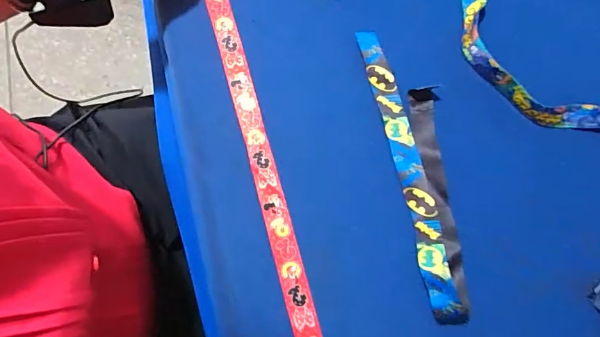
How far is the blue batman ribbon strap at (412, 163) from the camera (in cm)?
33.1
